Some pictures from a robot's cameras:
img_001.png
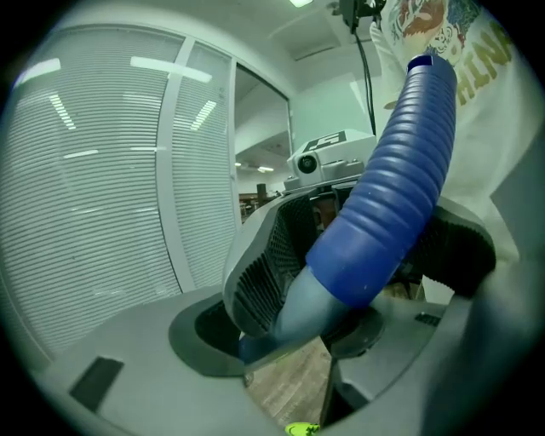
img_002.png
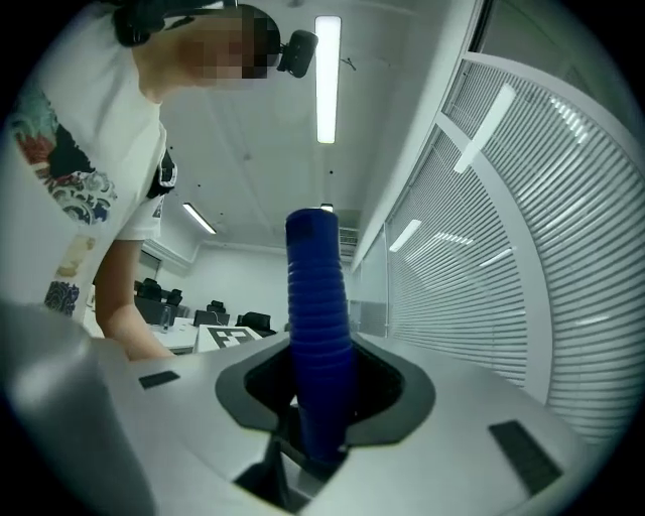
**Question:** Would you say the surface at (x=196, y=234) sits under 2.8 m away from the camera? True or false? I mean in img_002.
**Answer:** false

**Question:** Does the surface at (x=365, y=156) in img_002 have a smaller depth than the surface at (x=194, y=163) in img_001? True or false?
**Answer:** false

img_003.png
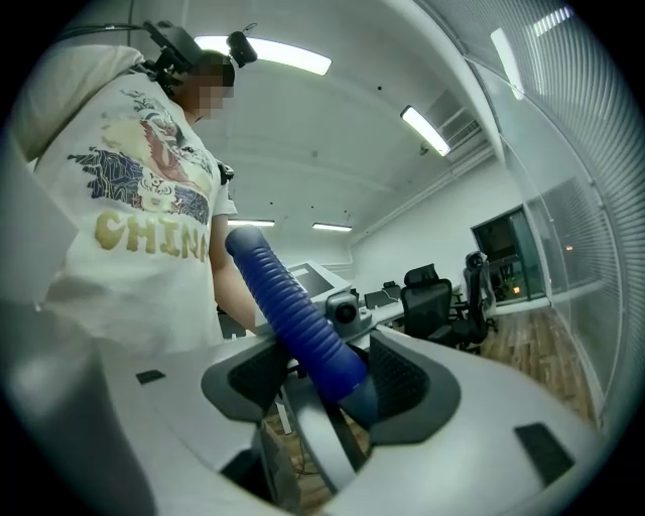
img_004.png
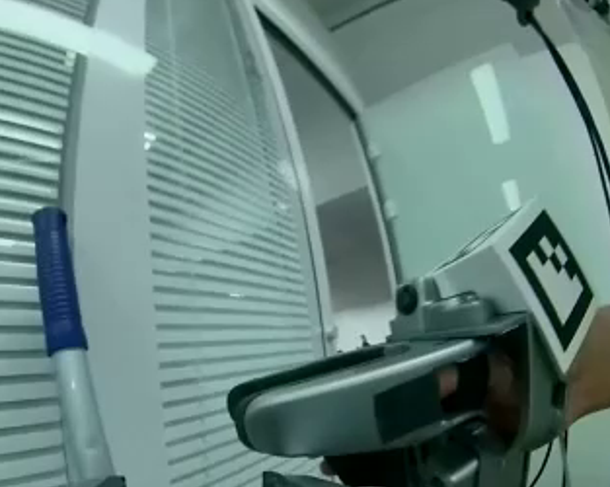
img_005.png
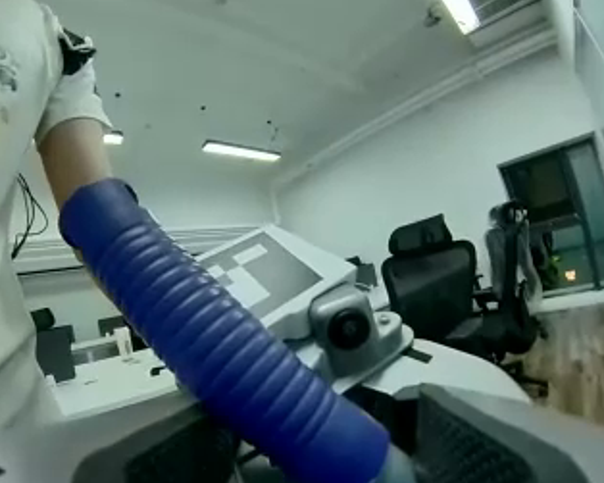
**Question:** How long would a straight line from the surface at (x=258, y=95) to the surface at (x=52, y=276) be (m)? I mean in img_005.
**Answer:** 4.001 m

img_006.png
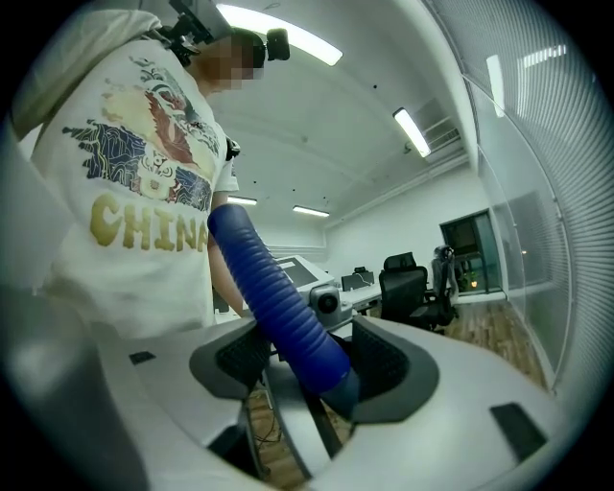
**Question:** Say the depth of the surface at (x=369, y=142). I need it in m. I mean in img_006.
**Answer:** 2.762 m

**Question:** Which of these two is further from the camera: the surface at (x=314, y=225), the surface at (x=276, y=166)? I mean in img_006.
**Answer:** the surface at (x=314, y=225)

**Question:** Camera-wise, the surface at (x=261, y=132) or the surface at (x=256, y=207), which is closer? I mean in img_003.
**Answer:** the surface at (x=261, y=132)

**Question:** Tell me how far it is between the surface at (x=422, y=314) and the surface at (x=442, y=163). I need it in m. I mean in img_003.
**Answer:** 3.828 m

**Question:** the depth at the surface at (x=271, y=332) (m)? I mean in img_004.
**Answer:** 0.492 m

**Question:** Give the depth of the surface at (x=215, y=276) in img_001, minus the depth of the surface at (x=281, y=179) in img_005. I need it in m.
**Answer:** -5.058 m

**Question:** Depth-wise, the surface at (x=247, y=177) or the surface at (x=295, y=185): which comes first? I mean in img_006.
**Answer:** the surface at (x=247, y=177)

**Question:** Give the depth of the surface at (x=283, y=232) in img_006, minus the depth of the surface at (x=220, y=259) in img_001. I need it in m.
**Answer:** 4.341 m

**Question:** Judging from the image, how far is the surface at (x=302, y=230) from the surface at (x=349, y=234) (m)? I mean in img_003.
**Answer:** 1.965 m

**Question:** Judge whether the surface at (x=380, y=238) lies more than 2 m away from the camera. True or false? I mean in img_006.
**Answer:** true

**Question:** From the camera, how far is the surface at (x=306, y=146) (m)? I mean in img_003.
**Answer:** 2.530 m

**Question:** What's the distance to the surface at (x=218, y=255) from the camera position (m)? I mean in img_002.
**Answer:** 4.654 m

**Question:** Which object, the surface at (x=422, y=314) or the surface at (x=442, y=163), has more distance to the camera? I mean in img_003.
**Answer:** the surface at (x=442, y=163)

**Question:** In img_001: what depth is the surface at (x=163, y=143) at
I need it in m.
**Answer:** 0.559 m

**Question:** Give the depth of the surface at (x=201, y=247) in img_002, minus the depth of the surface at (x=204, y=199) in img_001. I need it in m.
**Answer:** 3.822 m

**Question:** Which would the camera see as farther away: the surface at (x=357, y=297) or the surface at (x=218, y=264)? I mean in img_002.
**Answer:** the surface at (x=218, y=264)

